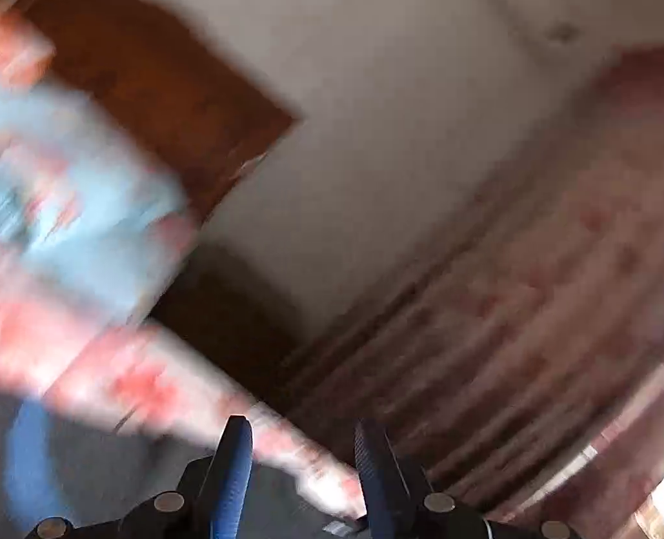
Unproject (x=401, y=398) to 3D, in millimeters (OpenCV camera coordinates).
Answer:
(205, 372, 1100)

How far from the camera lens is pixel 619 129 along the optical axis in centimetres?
115.7

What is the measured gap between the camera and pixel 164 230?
1.230m

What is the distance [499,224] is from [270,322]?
94.6cm

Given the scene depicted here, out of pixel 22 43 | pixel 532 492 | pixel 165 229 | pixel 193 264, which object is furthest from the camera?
pixel 193 264

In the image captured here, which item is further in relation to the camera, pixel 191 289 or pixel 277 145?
pixel 277 145

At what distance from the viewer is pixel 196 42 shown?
1.420m

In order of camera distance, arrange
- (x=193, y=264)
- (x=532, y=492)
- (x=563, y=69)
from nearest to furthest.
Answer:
1. (x=532, y=492)
2. (x=193, y=264)
3. (x=563, y=69)

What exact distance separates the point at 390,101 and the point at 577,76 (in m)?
1.084

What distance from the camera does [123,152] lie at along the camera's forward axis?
98.6cm

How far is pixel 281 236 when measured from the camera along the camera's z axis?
5.763ft

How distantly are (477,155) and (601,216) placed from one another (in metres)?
0.880

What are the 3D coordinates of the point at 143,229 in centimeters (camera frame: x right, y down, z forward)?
(-56.0, -13.1, 109.4)

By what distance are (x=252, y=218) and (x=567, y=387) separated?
1.403 m

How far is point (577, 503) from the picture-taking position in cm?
57.5

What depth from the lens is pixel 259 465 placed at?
1.105 ft

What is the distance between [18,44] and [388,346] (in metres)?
1.563

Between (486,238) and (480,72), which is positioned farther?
(480,72)

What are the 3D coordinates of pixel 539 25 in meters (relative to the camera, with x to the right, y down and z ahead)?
(1.070, -1.287, 1.553)

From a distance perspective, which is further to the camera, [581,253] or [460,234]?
[460,234]

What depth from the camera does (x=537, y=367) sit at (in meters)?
0.804

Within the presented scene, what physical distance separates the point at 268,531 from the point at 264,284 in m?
1.466

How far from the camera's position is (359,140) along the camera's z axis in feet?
5.540
